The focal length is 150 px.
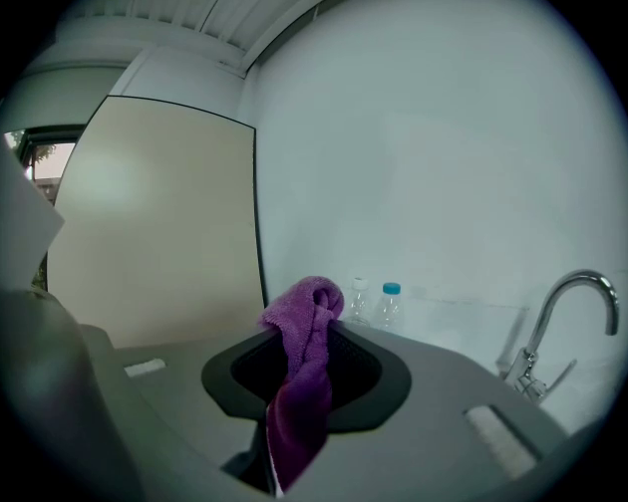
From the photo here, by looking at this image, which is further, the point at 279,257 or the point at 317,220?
the point at 279,257

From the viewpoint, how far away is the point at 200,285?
0.491 m

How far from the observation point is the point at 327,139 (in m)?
0.405

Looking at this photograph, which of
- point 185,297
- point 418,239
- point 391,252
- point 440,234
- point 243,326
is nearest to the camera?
point 440,234

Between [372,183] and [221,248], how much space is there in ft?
1.943

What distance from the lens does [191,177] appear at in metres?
0.504

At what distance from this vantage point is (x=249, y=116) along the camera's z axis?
817 millimetres

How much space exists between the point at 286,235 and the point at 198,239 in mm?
355

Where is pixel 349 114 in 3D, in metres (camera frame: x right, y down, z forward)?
(0.104, -0.404, 0.345)

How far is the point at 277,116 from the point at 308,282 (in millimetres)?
869

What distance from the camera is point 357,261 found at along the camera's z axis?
36.9cm

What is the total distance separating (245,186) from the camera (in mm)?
674

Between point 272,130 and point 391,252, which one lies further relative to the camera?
point 272,130

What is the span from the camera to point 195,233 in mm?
504

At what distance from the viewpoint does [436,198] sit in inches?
9.46

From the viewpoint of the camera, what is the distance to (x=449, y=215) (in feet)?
0.745

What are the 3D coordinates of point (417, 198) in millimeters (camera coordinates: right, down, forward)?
(212, -107, 266)

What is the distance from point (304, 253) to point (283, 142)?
485 millimetres

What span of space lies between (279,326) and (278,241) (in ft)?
1.744

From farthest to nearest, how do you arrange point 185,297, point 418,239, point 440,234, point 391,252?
point 185,297 → point 391,252 → point 418,239 → point 440,234

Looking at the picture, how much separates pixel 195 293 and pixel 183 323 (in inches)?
4.84

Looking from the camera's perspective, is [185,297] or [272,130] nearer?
[185,297]

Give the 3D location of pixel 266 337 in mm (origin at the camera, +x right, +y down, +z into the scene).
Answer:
(-25, 46, 73)
